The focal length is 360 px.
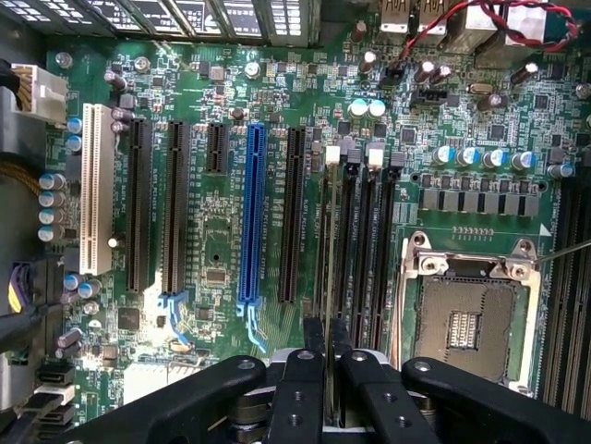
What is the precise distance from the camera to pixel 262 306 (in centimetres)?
19.6

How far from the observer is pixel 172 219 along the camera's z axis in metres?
0.185

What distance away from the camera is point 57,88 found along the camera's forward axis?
0.594ft

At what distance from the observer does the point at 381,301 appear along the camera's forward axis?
0.190 meters

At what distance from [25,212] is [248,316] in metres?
0.129

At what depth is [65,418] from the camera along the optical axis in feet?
0.640

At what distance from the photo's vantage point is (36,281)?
0.576 ft

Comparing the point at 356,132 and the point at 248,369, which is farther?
the point at 356,132

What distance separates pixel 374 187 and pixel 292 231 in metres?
0.047

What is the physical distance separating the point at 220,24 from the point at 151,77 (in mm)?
47

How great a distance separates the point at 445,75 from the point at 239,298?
15.0cm

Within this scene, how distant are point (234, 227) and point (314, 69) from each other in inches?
3.59

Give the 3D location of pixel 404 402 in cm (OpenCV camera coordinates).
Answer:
(2.5, 4.0, 8.3)

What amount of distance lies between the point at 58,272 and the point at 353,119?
6.89 inches

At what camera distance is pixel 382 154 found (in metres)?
0.171

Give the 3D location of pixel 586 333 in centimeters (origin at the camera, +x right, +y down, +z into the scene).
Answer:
(15.6, 5.7, 19.2)

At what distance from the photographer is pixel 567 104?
18.5 cm

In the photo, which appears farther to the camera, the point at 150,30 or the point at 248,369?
the point at 150,30

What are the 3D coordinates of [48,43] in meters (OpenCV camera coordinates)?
(-0.128, -0.095, 0.187)

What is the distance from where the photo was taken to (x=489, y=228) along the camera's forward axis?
0.190 meters

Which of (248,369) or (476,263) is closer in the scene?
(248,369)
